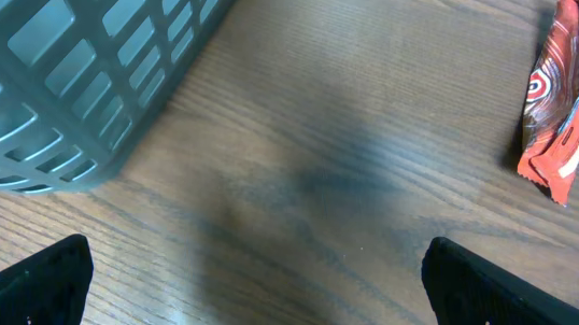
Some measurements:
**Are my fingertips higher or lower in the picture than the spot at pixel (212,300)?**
In the picture, the fingertips appear higher than the spot at pixel (212,300).

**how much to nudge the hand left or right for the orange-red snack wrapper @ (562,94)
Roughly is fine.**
Close to 8 inches to the right.

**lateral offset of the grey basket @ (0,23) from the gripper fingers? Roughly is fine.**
Probably 3 inches to the left.

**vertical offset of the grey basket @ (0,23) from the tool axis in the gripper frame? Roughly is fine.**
The gripper should go 2 inches up.

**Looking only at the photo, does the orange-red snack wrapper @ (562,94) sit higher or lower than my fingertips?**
In the photo, the orange-red snack wrapper @ (562,94) appears higher than the fingertips.

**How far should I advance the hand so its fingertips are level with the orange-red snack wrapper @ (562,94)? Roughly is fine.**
6 inches along the approach axis.

